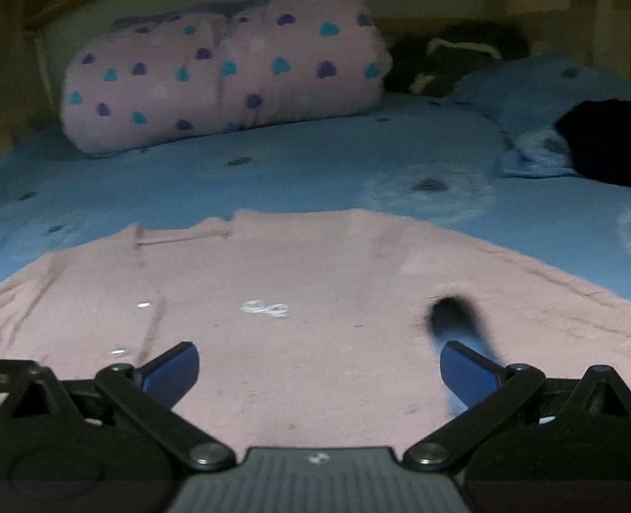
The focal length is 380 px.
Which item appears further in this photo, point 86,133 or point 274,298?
point 86,133

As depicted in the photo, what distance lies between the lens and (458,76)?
0.95 metres

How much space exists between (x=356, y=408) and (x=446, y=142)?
0.55 meters

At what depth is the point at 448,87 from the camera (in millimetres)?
958

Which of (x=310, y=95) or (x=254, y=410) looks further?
(x=310, y=95)

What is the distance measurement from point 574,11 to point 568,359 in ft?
3.17

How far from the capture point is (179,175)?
662mm

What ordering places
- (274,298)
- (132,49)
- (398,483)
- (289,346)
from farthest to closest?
1. (132,49)
2. (274,298)
3. (289,346)
4. (398,483)

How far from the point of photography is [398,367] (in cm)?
22.5

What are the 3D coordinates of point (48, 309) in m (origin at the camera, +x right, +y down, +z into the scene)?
(-0.289, 0.057, 0.328)

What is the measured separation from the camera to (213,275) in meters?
0.34

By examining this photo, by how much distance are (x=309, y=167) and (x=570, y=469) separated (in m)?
0.58

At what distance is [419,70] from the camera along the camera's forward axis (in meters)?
1.04

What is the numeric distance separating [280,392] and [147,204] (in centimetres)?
44.9

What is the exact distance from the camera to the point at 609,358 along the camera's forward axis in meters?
0.19

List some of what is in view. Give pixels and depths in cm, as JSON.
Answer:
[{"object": "bolster", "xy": [224, 78], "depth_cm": 77.8}, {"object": "cardigan", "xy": [314, 296], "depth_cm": 30.2}, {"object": "bow brooch", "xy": [265, 307], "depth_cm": 29.8}]

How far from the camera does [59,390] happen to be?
0.211 feet

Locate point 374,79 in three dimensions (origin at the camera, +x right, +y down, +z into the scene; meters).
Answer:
(0.136, -0.410, 0.797)
